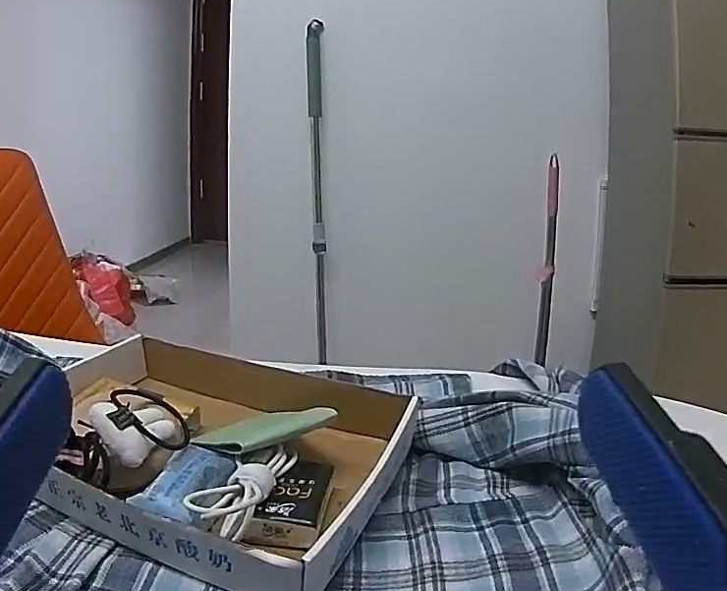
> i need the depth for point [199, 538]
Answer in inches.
10.6 in
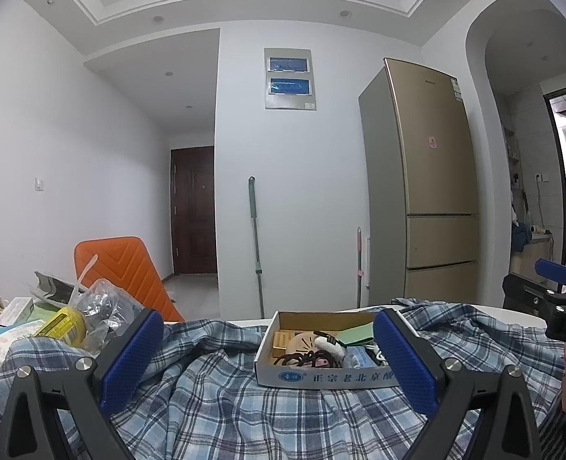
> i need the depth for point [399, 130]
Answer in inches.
41.5 in
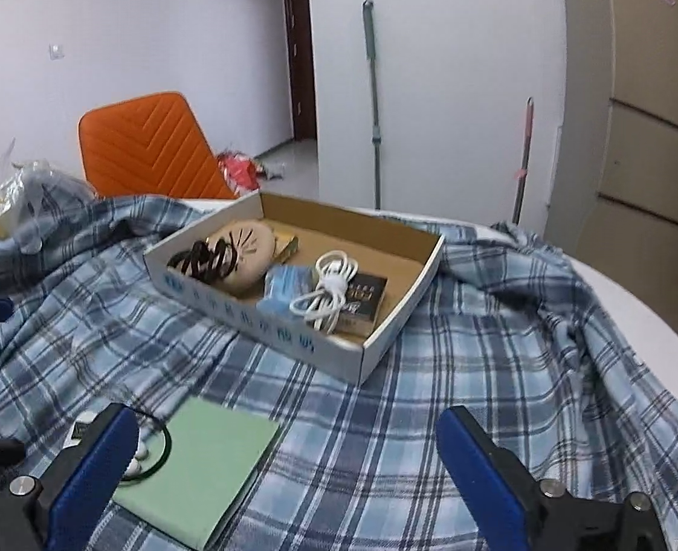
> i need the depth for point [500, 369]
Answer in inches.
10.6 in
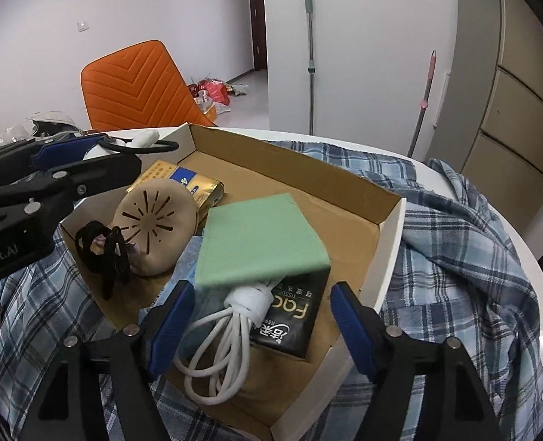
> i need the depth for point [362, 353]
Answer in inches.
2.8 in
